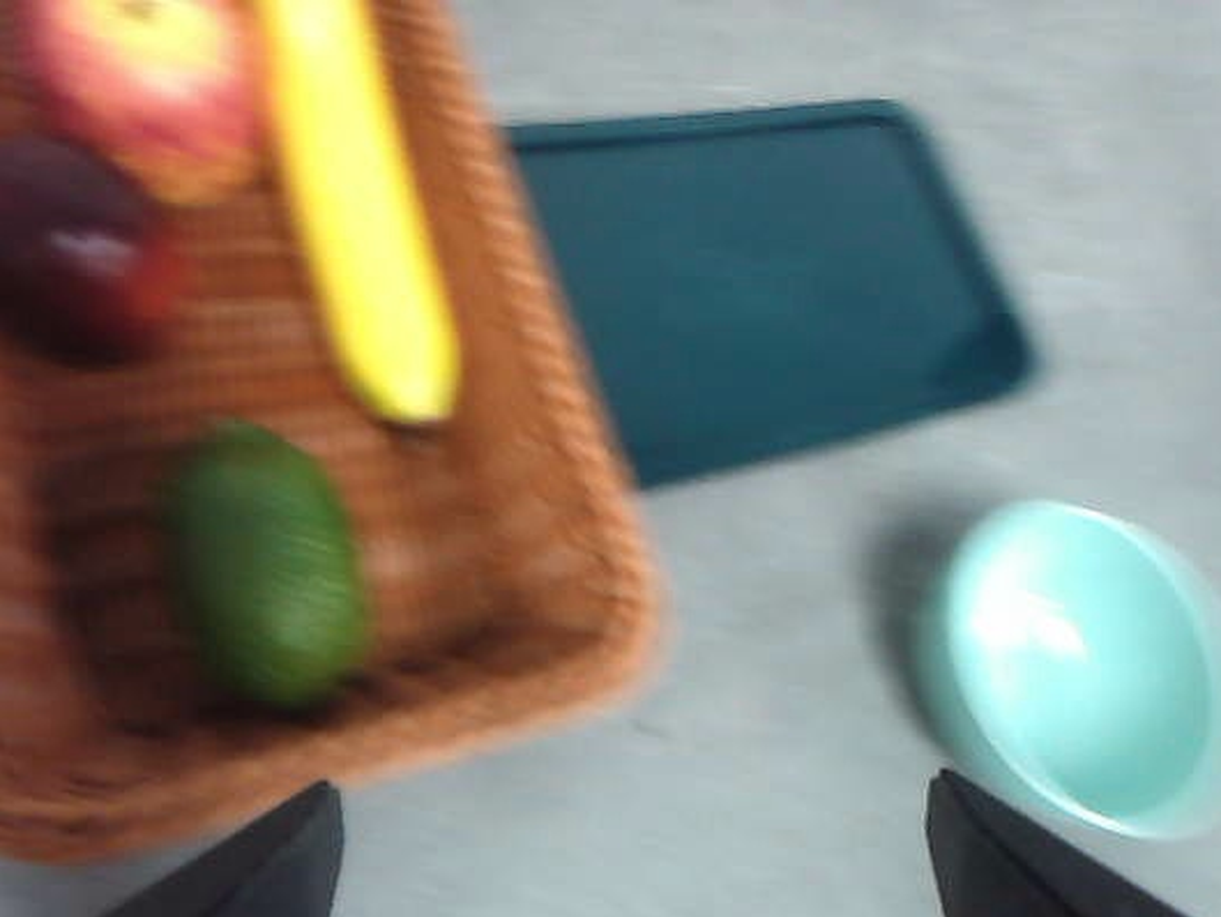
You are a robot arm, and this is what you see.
physical length of the avocado (cm): 9
brown wicker basket position in the image: (556, 579)
